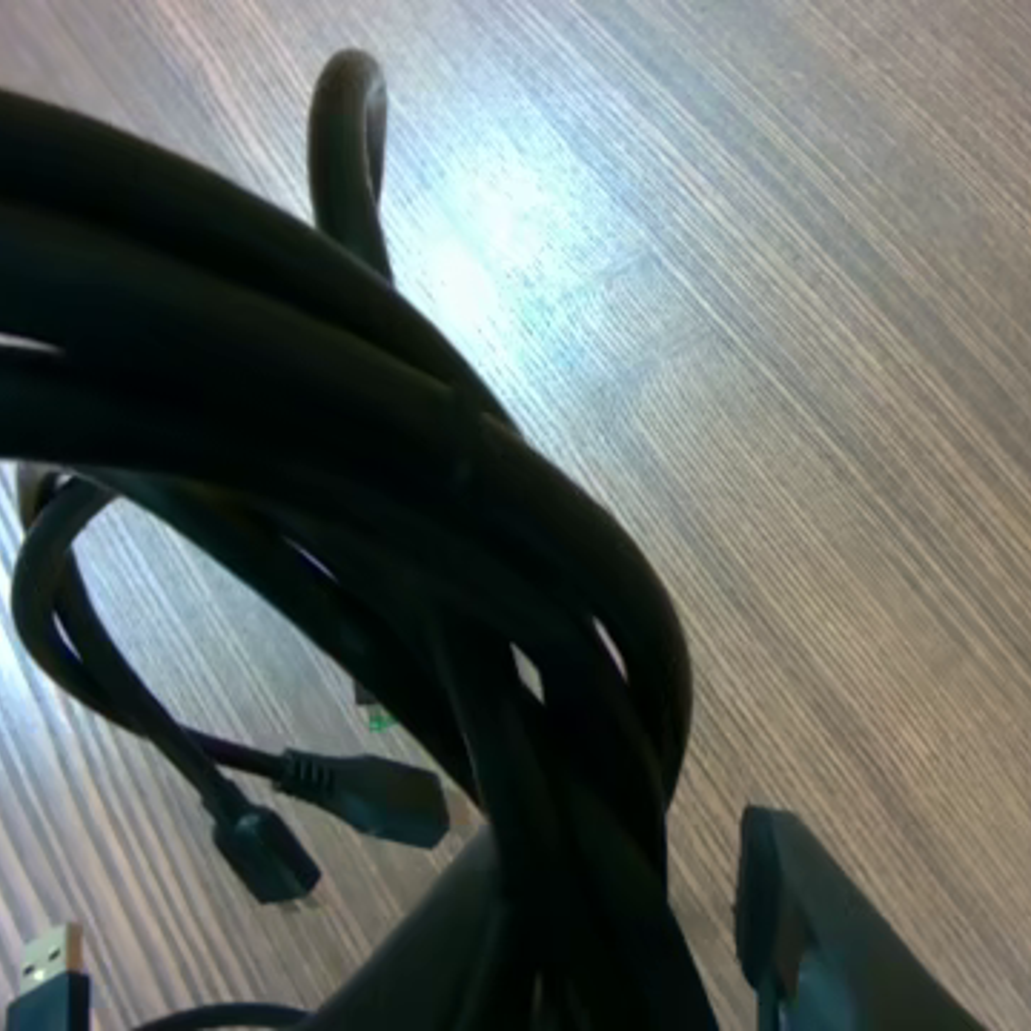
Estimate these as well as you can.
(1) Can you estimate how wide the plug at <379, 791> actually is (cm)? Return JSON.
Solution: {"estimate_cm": 1.9}
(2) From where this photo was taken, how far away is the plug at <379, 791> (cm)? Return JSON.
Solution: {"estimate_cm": 24.7}
